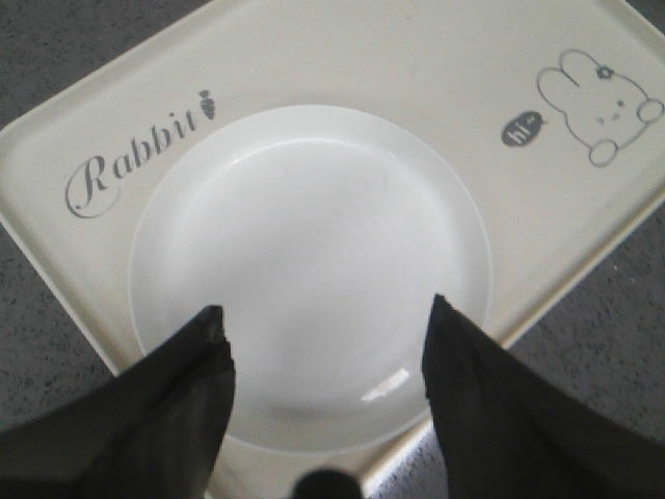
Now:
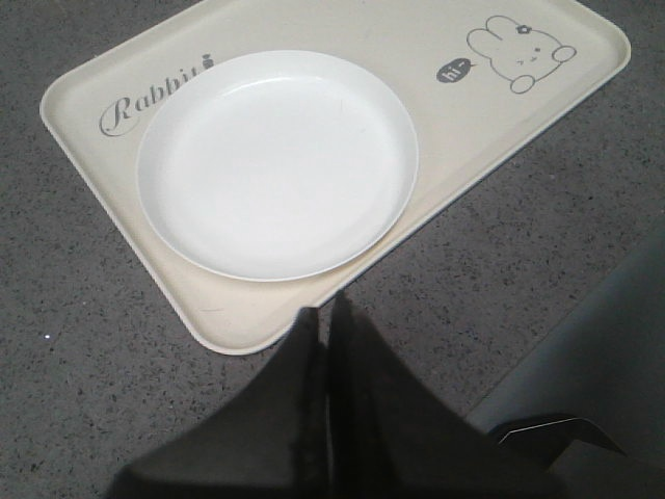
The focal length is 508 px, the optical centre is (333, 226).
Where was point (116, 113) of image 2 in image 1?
[88, 182]
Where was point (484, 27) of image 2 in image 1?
[558, 66]
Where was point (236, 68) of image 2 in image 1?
[250, 125]
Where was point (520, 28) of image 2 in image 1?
[600, 70]
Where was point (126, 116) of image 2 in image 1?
[101, 187]
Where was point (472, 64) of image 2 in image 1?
[543, 121]
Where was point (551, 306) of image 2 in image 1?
hidden
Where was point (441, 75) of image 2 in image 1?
[506, 135]
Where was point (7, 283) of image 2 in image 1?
out of view
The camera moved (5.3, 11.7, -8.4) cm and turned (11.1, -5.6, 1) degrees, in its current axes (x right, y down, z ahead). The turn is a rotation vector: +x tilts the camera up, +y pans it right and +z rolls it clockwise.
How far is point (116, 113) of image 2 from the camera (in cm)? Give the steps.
In image 1: (88, 182)
Lens distortion: small
With the camera's turn undone = (88, 182) rotated by (-11.1, 5.6, -1) degrees = (146, 284)
Parallax in y = 284 - 113 = 171 px
Pixels from centre = 284 - 226 = 58 px
Depth = (focal length × move down - pixels from centre × move ahead) / parallax = (508 × 11.7 - 58 × (-8.4)) / 171 = (5943.6 - (-487.2)) / 171 = 6430.8 / 171 = 37.6 cm
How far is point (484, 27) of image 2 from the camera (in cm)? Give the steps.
In image 1: (558, 66)
Lens distortion: small
With the camera's turn undone = (558, 66) rotated by (-11.1, 5.6, -1) degrees = (607, 160)
Parallax in y = 160 - 27 = 133 px
Pixels from centre = 160 - 226 = -66 px
Depth = (focal length × move down - pixels from centre × move ahead) / parallax = (508 × 11.7 - (-66) × (-8.4)) / 133 = (5943.6 - 554.4) / 133 = 5389.2 / 133 = 40.5 cm
